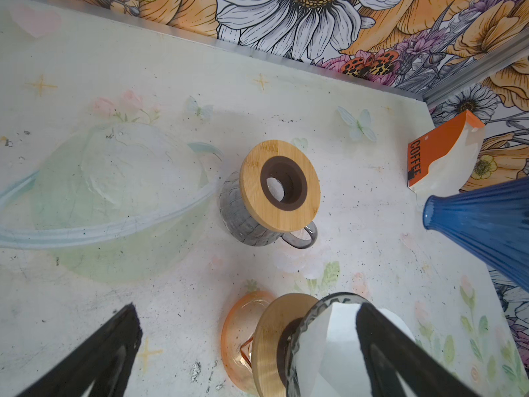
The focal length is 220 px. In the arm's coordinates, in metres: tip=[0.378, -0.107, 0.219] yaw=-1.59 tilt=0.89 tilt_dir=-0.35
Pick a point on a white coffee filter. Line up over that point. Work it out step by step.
White coffee filter: at (342, 340)
Spot straight below the gripper: (183, 294)
Gap right in the image ~ 0.082 m
Gap up in the image ~ -0.020 m
Image right, in the arm's axes = (cos(yaw), sin(yaw)) = (cos(-1.59), sin(-1.59)) = (-0.019, -1.000)
Image up, in the arm's axes = (-sin(yaw), cos(yaw)) = (1.000, -0.019)
Move = gap right * image right + gap up * image up = 0.082 * (-0.019, -1.000) + (-0.020) * (1.000, -0.019) = (-0.022, -0.082) m
Goal = tip + move = (0.378, -0.107) + (-0.022, -0.082) = (0.356, -0.189) m
Distance to move = sqrt((-0.022)**2 + (-0.082)**2) = 0.085 m
Lined up to begin with (within 0.02 m)? 0.085 >= 0.02, so no
